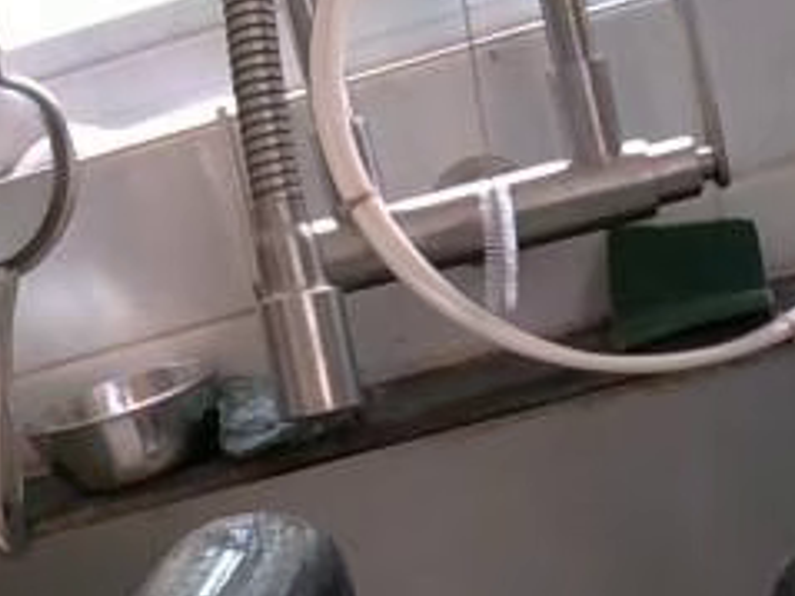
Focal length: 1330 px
Find the true width of the small bowl at pixel 128,427. Measure in centimeters. Just the number.
6.8

